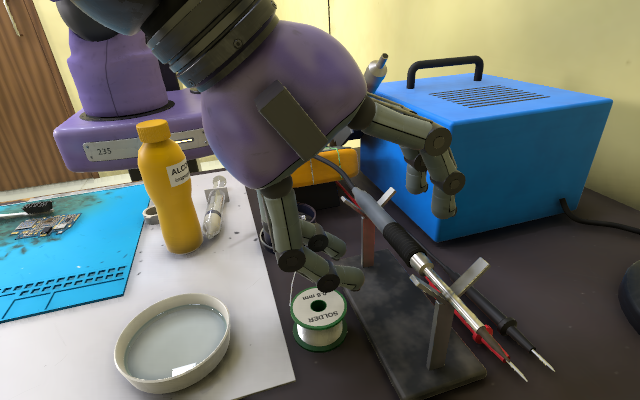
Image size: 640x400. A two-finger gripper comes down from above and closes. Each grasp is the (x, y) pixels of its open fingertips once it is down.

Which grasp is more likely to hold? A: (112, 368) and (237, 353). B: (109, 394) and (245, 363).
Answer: A

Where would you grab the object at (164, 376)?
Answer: [[115, 377], [235, 320]]

